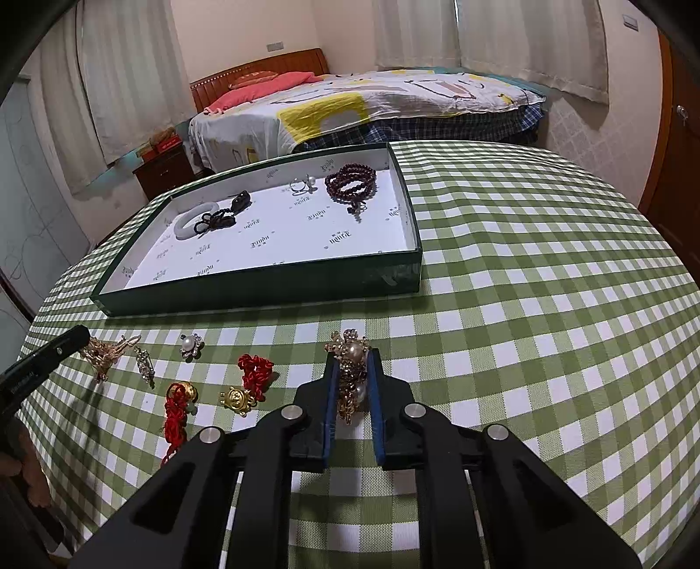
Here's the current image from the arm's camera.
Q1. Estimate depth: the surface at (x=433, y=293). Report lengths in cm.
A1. 16.8

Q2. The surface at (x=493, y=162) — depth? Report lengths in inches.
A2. 11.9

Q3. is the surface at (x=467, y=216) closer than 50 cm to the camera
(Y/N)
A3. Y

